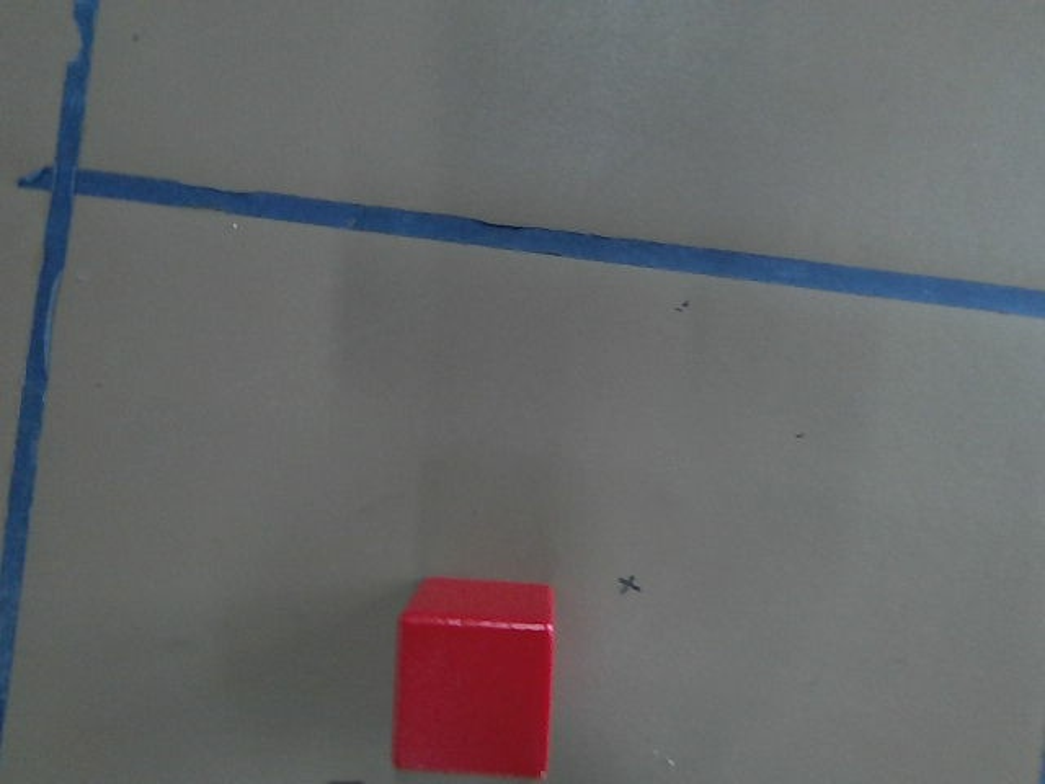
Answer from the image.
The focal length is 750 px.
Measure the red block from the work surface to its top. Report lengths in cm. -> 4.9 centimeters
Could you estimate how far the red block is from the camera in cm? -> 24.0 centimeters
